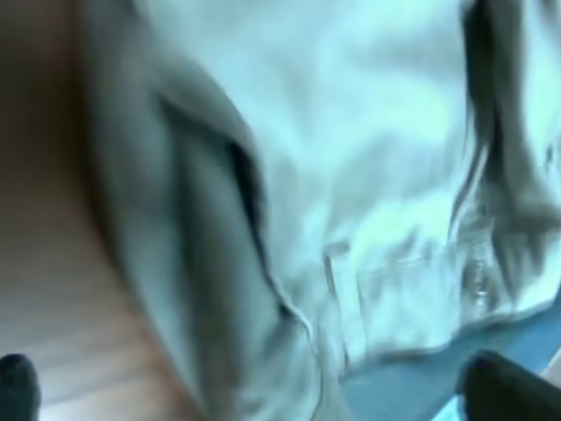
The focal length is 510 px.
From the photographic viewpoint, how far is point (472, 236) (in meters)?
0.267

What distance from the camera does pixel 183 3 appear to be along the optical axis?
149mm

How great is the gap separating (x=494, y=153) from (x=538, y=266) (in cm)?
6.2

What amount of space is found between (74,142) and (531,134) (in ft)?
0.737

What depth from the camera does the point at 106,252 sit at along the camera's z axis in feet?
0.472

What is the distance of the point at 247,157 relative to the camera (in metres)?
0.162

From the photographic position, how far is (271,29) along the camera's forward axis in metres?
0.168

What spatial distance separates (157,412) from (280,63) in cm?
11.9

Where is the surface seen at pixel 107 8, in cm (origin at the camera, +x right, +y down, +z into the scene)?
(-5.0, -5.8, 14.2)

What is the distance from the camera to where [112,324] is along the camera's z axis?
146 millimetres

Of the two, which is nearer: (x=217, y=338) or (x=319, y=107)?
(x=217, y=338)

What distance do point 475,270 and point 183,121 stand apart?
0.181m

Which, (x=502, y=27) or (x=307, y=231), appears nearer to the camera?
(x=307, y=231)

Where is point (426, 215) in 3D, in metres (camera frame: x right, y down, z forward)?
(0.066, 0.002, 0.238)

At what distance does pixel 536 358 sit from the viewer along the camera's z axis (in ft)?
0.827

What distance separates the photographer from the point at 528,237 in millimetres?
275

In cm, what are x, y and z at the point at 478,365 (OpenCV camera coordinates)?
(3.5, 2.7, 9.3)

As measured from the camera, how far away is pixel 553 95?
273 millimetres

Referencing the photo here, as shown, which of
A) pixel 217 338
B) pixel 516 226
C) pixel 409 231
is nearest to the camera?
pixel 217 338

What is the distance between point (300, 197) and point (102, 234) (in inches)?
2.80

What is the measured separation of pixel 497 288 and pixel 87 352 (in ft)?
0.687

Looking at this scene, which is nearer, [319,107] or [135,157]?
[135,157]

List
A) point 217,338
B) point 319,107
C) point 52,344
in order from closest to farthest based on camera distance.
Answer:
point 52,344 → point 217,338 → point 319,107
